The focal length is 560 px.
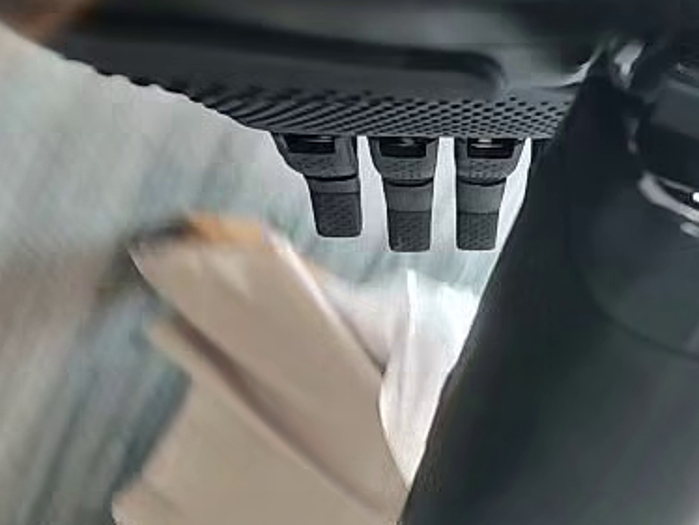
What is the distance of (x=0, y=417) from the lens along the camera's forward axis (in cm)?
87.6

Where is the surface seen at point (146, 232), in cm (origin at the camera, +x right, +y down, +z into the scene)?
(-26.7, -4.2, 84.2)

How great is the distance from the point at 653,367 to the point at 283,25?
0.057 m

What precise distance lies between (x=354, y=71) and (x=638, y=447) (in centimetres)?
5.9

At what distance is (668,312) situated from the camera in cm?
5.9

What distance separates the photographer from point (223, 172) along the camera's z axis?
2.809ft

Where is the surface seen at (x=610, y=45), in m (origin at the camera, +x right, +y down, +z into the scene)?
(0.030, -0.025, 0.061)

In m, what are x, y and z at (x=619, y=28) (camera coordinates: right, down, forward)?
(0.030, -0.026, 0.057)

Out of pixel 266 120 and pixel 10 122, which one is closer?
pixel 266 120

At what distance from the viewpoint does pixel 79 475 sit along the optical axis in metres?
1.046

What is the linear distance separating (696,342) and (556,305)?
1.7 cm

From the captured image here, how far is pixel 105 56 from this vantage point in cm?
7.3

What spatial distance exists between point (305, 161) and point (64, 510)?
111.2 cm

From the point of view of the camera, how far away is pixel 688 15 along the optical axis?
0.053 metres

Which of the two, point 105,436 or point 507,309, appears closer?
point 507,309

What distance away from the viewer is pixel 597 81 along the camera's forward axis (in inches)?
2.49

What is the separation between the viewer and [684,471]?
0.207 feet

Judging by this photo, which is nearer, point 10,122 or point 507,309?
point 507,309

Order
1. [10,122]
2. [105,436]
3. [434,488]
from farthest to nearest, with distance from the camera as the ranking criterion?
[105,436], [10,122], [434,488]

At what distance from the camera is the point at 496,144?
0.431 ft

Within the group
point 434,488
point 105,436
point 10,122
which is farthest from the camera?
point 105,436

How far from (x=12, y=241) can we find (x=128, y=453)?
508 mm
